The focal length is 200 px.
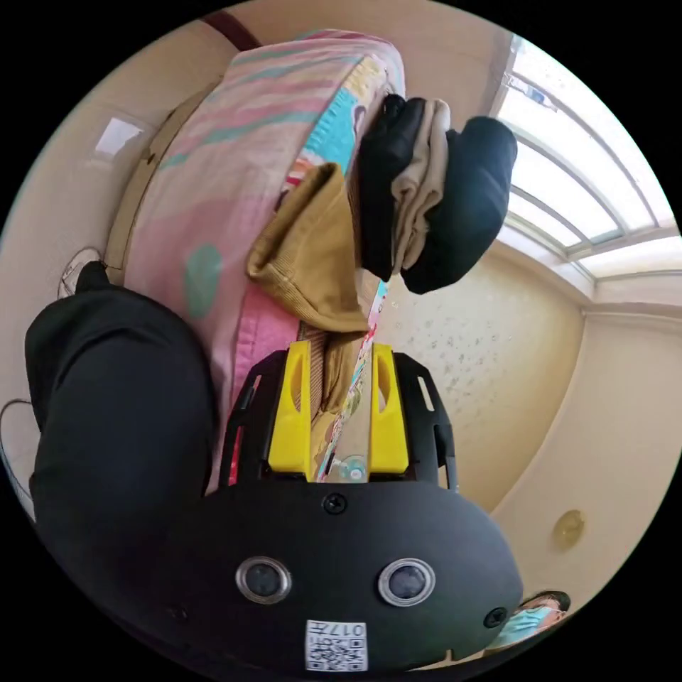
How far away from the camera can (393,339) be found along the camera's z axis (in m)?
1.935

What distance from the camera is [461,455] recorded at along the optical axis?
1947 mm
